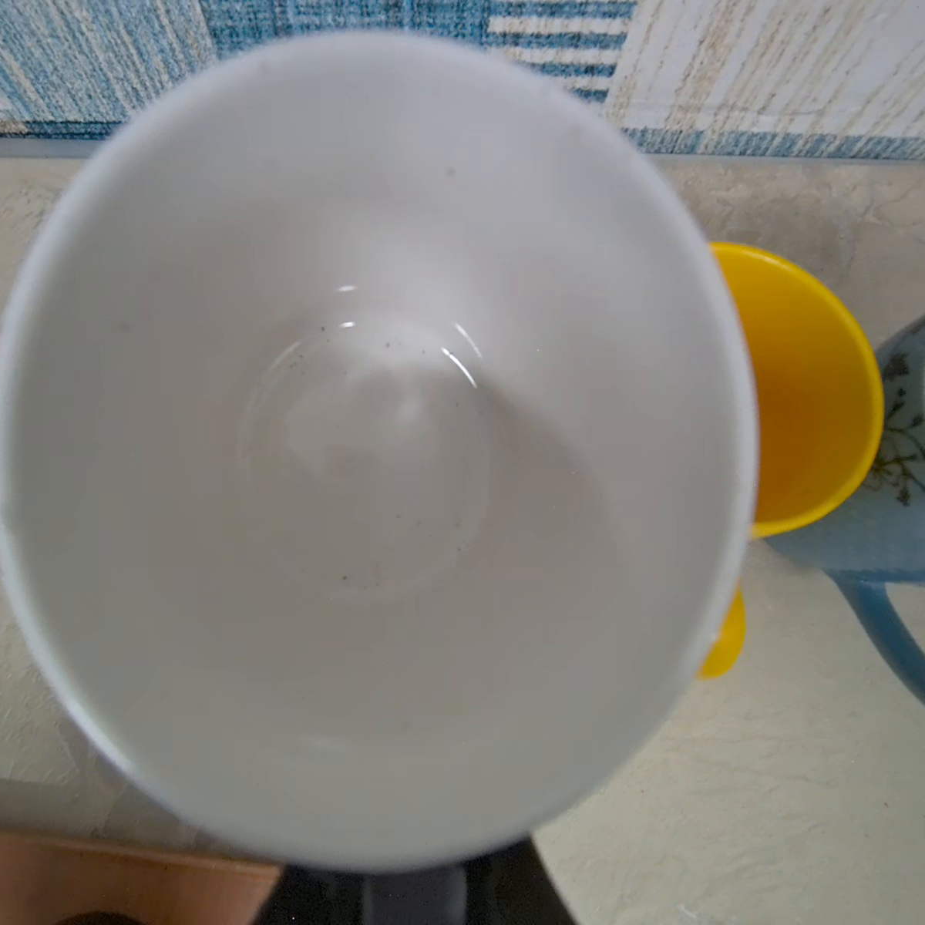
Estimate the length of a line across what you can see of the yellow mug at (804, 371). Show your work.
Physical size ≈ 6.9 cm
Edges: (789, 261), (825, 513)
Apparent size = √((825 - 789)² + (513 - 261)²) = 255 px
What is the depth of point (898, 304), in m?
0.258
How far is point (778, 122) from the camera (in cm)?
29.1
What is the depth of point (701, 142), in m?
0.305
